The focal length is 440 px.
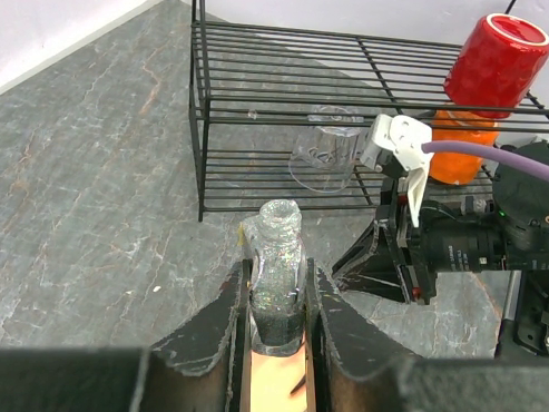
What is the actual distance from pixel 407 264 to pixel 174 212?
0.934 feet

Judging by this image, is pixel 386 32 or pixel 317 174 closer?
pixel 317 174

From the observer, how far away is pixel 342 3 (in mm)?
729

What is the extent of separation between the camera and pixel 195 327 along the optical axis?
95 millimetres

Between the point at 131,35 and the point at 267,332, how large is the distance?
0.722 meters

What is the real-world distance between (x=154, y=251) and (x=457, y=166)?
15.85 inches

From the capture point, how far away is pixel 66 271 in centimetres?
45.3

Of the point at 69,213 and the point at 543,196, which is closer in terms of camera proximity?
the point at 543,196

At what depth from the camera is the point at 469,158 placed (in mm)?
568

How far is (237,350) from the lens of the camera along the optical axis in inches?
3.91

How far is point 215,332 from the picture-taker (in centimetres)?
9.2

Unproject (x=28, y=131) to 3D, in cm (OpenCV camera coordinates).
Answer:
(-31.4, -9.4, 56.4)

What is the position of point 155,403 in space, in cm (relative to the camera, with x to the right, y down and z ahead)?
(-1.2, 1.9, 4.2)

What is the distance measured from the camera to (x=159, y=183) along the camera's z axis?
544mm

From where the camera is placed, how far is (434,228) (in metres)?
0.337

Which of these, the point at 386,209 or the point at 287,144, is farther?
the point at 287,144

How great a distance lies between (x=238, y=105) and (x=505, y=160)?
46.4 centimetres

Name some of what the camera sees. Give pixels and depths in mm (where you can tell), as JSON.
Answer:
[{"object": "small glittery bottle", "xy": [278, 233], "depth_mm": 125}, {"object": "clear glass cup", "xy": [327, 149]}]
